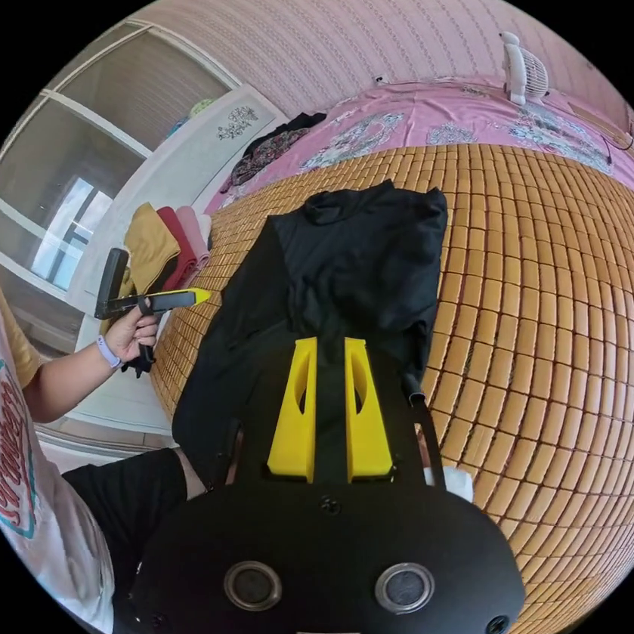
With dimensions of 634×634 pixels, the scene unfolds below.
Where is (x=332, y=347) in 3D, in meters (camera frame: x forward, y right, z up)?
(0.284, 0.020, -0.042)

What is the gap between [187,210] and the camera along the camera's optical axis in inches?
29.17

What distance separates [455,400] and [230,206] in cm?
109.3

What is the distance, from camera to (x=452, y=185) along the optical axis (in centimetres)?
28.0

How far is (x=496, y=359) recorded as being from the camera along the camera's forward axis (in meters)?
0.167

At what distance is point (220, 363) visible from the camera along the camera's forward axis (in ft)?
1.338

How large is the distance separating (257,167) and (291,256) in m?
0.878

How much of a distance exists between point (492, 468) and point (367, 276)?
28.5cm

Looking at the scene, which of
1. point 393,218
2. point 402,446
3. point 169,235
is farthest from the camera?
point 169,235

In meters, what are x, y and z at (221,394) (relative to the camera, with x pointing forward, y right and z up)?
(0.374, -0.191, -0.146)

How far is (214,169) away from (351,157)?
109.3 centimetres

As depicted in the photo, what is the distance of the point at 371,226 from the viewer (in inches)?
13.14

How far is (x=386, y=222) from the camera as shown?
317 mm

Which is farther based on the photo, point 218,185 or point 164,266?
point 218,185

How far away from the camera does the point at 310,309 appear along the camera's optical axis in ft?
1.103

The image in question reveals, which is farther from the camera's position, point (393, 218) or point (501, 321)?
point (393, 218)

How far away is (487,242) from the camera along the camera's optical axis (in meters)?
0.216

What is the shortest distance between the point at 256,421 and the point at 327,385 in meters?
0.201

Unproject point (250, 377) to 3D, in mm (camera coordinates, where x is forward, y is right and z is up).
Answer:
(344, -116, -101)

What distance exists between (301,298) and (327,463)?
254 mm

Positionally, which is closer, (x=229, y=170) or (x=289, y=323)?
(x=289, y=323)

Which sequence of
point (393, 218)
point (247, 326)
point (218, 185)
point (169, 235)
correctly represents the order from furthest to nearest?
point (218, 185), point (169, 235), point (247, 326), point (393, 218)

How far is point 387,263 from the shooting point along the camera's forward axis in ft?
0.940
